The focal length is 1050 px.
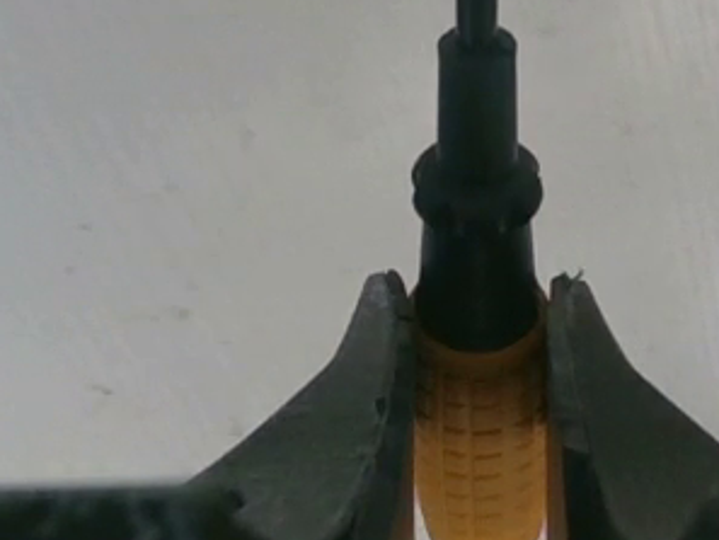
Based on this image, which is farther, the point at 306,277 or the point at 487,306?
the point at 306,277

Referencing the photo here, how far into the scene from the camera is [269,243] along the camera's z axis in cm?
30.9

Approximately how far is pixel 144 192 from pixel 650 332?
0.156 meters

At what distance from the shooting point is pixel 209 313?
12.83 inches

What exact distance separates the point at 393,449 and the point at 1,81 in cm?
23.0

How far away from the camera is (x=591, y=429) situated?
0.086 meters

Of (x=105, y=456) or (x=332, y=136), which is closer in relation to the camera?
(x=332, y=136)

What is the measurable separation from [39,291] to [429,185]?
22.6cm

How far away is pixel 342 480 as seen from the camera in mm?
80

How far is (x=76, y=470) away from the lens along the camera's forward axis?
14.57 inches

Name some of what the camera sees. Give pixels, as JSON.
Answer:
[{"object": "screwdriver", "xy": [478, 454]}]

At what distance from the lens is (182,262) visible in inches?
12.40

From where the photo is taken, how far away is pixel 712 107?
0.888ft

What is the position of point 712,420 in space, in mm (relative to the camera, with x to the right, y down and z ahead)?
(116, 50, 338)

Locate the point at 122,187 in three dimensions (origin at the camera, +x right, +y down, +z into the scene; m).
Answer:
(-0.065, -0.024, 0.301)

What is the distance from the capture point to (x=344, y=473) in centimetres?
8.1

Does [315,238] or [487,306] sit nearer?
[487,306]

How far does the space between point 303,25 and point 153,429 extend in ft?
0.502
